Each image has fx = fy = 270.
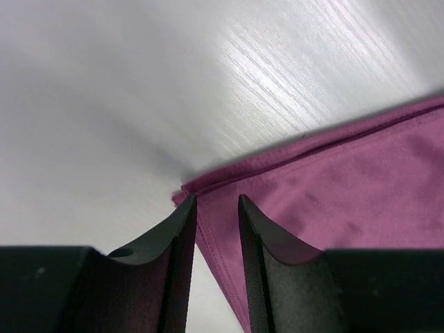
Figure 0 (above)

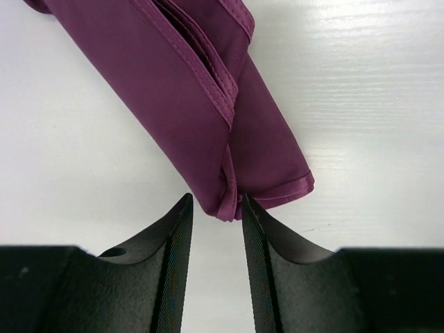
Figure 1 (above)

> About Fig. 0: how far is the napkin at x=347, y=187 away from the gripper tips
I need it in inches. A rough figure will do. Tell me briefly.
4 inches.
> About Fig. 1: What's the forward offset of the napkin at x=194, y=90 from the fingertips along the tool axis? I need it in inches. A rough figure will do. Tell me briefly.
Roughly 2 inches.
